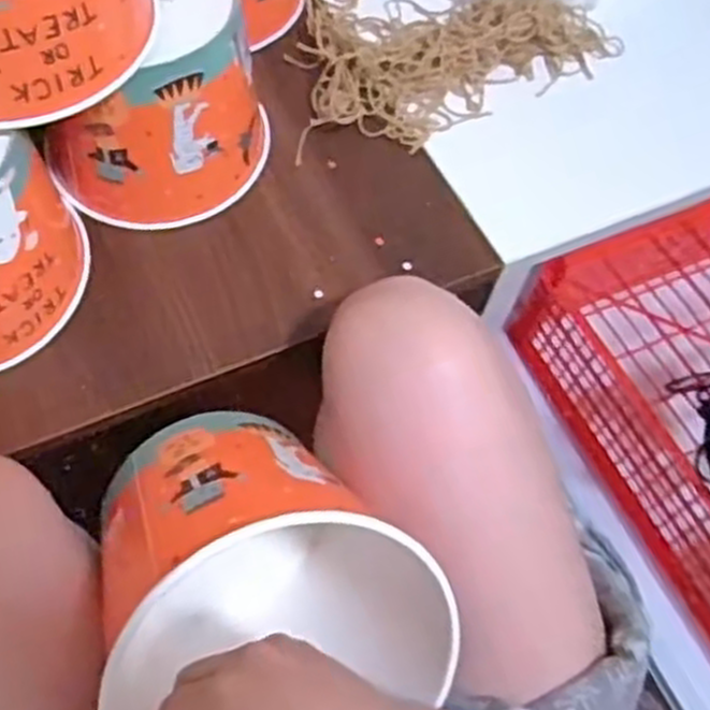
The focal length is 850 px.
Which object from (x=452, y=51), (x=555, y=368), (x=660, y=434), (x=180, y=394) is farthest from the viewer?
(x=555, y=368)

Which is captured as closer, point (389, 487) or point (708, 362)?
point (389, 487)

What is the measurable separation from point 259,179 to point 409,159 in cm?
11.0

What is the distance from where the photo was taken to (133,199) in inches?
21.43

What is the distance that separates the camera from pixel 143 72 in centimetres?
47.3

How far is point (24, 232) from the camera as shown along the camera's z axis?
464 millimetres

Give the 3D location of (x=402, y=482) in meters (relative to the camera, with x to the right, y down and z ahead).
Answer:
(0.023, 0.065, 0.466)

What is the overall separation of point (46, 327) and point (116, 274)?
6.1cm

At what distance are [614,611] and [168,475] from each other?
27.6cm

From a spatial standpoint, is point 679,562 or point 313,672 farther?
point 679,562

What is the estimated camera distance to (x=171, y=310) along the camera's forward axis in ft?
1.783

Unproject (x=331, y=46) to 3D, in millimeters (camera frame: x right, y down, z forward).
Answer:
(-18, -236, 633)

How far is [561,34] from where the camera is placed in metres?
0.663

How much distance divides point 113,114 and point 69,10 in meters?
0.099

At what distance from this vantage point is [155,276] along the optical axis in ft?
1.811

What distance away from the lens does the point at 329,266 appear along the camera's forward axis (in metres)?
0.573

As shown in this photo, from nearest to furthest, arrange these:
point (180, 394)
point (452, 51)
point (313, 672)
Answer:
1. point (313, 672)
2. point (180, 394)
3. point (452, 51)

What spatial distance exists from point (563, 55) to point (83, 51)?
40.6 centimetres

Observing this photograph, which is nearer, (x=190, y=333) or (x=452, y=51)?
(x=190, y=333)

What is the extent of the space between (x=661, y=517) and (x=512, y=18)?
0.538 meters

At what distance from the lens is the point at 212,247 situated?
0.568 m

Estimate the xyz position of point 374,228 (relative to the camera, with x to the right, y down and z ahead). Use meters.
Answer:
(0.012, -0.088, 0.588)

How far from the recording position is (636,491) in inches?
37.52
